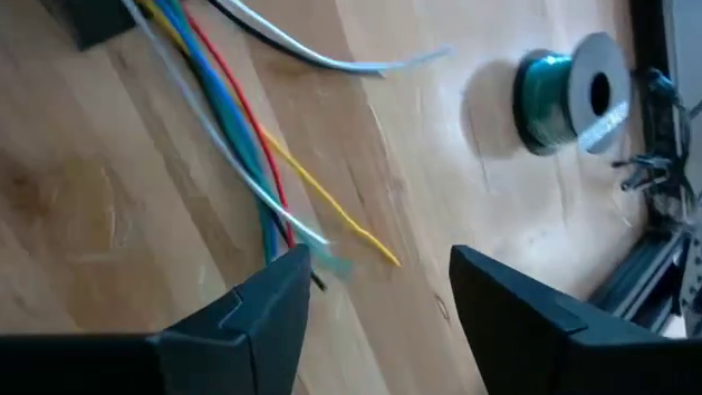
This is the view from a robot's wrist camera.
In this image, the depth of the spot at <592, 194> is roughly 27cm.
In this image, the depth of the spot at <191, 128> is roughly 12cm.
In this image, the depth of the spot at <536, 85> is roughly 21cm.
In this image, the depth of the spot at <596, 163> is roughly 27cm.
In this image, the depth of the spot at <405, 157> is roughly 18cm.
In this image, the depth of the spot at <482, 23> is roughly 20cm.
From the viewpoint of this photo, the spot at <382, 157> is 17cm away.
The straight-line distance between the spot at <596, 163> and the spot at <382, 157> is 20cm.
